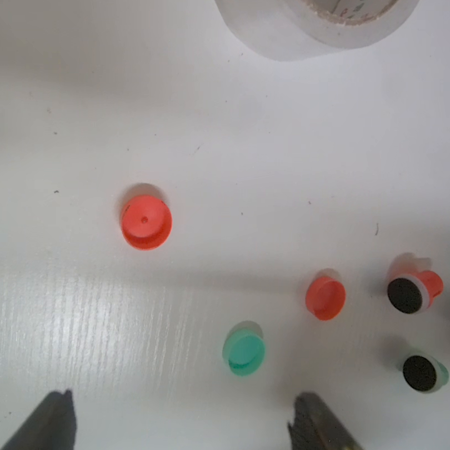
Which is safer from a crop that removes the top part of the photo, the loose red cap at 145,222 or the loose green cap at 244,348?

the loose green cap

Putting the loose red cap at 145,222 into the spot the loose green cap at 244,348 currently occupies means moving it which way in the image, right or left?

right

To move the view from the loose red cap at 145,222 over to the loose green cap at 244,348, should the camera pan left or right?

right

